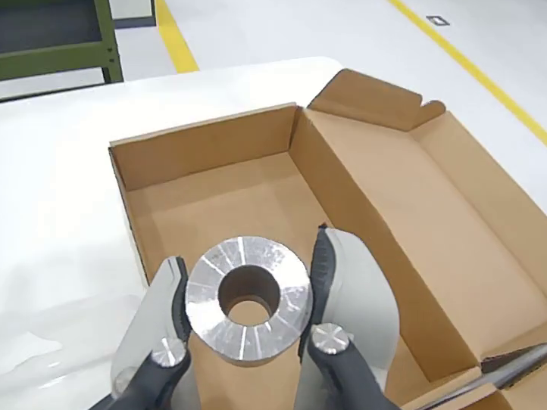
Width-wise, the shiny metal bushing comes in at 4.0 centimeters.
